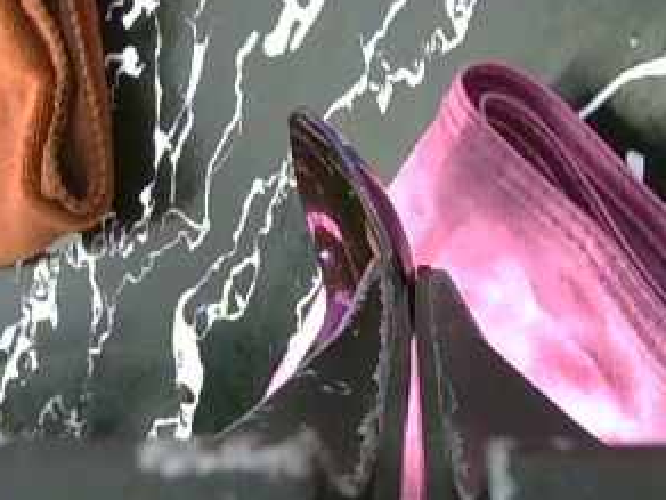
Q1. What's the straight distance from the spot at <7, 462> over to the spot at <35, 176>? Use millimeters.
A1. Approx. 284 millimeters.

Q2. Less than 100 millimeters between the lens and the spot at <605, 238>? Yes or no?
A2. No.

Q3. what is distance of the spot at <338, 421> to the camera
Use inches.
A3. Approx. 3.4 inches.

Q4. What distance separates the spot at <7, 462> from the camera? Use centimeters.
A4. Approx. 3.6 centimeters.

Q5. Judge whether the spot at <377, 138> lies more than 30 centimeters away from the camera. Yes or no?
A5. No.

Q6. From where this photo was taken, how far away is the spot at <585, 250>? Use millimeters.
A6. Approx. 155 millimeters.

